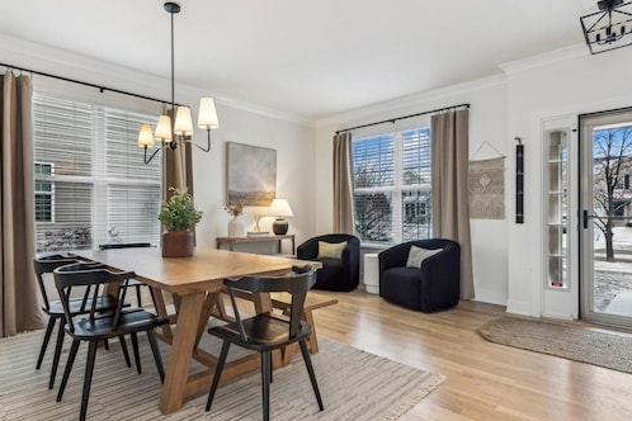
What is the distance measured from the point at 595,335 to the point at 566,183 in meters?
1.44

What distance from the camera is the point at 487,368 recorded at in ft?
8.66

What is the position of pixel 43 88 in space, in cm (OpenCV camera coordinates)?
(-259, -116, 346)

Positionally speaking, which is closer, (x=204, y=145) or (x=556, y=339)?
(x=556, y=339)

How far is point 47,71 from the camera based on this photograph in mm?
3486

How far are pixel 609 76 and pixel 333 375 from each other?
3.64 metres

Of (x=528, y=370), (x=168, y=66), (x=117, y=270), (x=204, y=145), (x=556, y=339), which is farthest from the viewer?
(x=204, y=145)

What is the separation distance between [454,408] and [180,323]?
5.16ft

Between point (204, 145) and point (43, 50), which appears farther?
point (204, 145)

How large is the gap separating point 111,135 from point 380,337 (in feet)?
11.3

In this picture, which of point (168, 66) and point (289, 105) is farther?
point (289, 105)

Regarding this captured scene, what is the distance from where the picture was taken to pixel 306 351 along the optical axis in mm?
2029

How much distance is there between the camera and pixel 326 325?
3577 mm

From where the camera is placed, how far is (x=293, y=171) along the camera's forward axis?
605cm

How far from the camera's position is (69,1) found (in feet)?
8.78

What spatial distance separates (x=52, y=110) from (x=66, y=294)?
8.12 feet

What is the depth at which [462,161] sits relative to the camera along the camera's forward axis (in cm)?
463

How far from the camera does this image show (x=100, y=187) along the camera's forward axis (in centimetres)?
389

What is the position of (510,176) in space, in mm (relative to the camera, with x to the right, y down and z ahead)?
(2089, -358, 4164)

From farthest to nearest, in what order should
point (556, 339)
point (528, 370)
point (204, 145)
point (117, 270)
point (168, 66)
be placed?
point (204, 145) > point (168, 66) > point (556, 339) > point (528, 370) > point (117, 270)

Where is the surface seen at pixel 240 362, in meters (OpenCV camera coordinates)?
(-0.47, 0.93, 2.26)

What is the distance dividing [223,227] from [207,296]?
2551mm

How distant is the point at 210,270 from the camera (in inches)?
84.4
